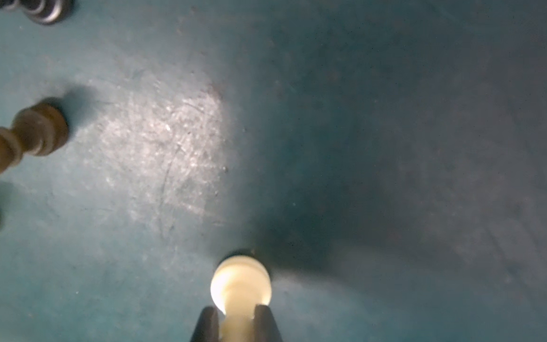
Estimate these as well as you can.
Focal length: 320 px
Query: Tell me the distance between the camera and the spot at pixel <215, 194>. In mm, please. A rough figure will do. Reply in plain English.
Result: Close to 108 mm.
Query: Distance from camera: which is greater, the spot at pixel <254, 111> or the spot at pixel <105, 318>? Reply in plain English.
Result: That's the spot at pixel <105, 318>.
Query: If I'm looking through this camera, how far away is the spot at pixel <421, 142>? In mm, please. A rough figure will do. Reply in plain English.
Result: It's about 100 mm away.
